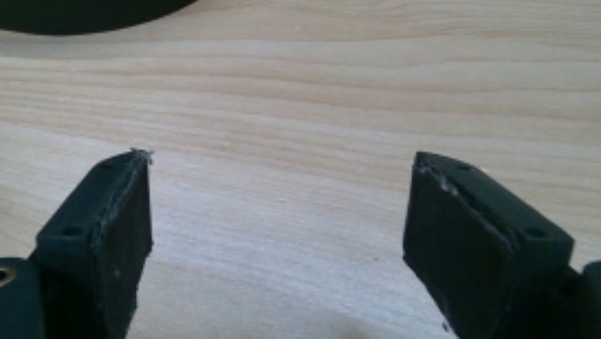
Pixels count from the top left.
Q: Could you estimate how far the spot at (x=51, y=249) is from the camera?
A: 6.4 cm or so.
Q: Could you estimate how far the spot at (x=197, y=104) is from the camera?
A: 16.8 cm or so.
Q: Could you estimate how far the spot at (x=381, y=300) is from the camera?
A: 13.0 cm or so.
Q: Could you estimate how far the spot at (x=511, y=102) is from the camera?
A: 17.8 cm or so.
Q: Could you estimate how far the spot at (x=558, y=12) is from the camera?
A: 21.1 cm or so.
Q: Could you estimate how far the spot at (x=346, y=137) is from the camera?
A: 16.3 cm or so.
